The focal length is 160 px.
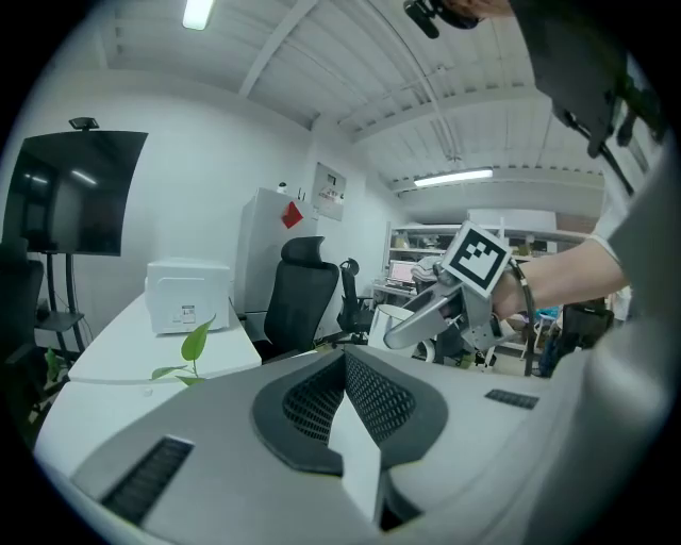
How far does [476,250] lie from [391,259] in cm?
316.3

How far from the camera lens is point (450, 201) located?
9.121 ft

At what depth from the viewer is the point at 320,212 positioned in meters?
1.712

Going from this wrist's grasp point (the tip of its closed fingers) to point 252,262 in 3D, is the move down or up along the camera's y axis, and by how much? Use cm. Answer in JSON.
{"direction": "up", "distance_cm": 9.4}

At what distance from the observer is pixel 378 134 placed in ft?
5.433

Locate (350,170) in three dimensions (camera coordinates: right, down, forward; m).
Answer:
(0.107, -1.311, 1.970)

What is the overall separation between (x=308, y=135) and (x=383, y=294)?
2775 mm

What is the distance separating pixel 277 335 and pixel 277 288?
0.959ft

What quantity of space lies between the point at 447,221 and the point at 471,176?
7.552 feet

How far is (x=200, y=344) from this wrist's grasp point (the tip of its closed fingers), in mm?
246

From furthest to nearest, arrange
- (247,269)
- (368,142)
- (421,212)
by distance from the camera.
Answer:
(421,212), (368,142), (247,269)

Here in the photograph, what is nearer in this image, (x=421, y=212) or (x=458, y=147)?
(x=458, y=147)

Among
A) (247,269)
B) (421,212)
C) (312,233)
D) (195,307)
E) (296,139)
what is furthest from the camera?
(421,212)

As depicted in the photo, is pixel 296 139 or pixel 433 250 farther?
pixel 433 250

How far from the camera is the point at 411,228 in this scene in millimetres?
2826

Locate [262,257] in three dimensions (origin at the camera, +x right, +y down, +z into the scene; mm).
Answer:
(-531, -77, 1003)

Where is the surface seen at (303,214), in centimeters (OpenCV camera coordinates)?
(-29.7, -41.6, 118.6)

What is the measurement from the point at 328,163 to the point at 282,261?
4.526 feet

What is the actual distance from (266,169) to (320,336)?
6.468ft

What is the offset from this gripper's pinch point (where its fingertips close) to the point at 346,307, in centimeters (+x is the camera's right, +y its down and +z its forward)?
(3.2, 36.0, 159.5)

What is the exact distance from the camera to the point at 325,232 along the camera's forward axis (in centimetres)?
179.4

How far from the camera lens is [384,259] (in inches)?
121.58

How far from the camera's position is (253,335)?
1.004 meters

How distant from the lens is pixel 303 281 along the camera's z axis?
0.873 meters

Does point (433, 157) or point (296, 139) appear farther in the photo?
point (433, 157)

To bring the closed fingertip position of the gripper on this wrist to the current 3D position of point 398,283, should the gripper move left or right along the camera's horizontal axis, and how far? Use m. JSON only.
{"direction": "right", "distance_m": 0.938}

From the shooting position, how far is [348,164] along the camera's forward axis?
1.931 meters
